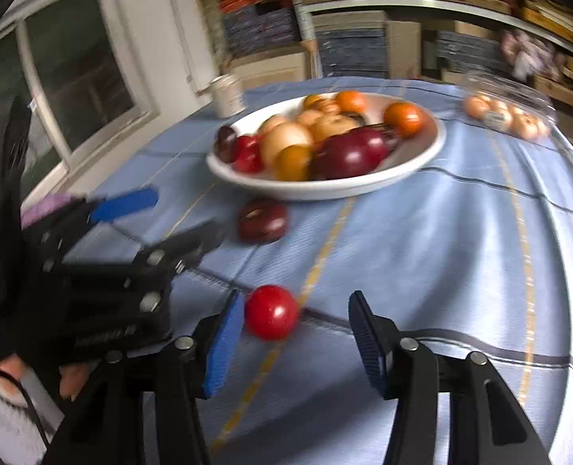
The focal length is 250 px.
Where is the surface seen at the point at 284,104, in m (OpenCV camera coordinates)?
(-0.005, -0.192, 0.335)

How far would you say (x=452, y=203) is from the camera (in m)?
0.169

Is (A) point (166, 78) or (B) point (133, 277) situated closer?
(B) point (133, 277)

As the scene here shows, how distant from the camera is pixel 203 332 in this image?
3.24 inches

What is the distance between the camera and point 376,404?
9.2 cm

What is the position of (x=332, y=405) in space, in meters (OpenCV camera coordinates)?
(0.022, 0.086, 0.098)

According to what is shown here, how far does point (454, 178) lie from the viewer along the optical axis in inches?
7.42

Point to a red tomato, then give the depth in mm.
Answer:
(271, 311), 120 mm

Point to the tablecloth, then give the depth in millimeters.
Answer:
(440,253), 142 millimeters

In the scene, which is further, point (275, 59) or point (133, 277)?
point (275, 59)

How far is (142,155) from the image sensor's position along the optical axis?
16.77 inches

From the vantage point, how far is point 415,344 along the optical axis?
6.9 centimetres

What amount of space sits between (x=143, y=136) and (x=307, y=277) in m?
1.377

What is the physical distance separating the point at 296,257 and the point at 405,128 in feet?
0.593

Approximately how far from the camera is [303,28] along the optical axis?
39.76 inches

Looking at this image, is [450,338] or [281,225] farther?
[281,225]

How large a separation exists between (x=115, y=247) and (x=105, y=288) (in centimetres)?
20.7

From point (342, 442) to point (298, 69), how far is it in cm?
143.0

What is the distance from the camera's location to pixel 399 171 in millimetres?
153
